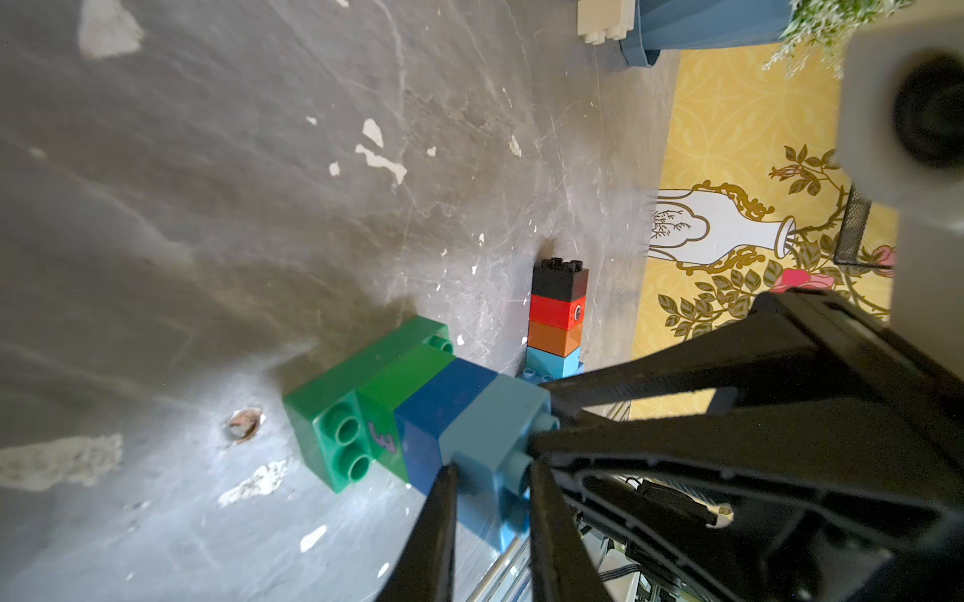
- What is the remaining forward travel for the fingers to reach the light blue brick at (x=489, y=417)? I need it in centimeters. Roughly is fine. Return JSON.
- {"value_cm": 1}
- how far is the white brick at (x=607, y=20) off the gripper centerline, left or right? I need it in centimeters. Roughly is fine. Return JSON. Count right as positive.
- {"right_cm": 9}
- Advance the TCP 40 cm along its approach direction: would it remain short of the white brick at (x=607, y=20)? Return JSON.
- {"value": false}
- I'd like to know the vertical offset, gripper frame, from my fingers' line to the light blue brick at (x=489, y=417). I need it in centimeters. Roughly is fine. Return JSON. Use signs: + is up.
- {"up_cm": 1}
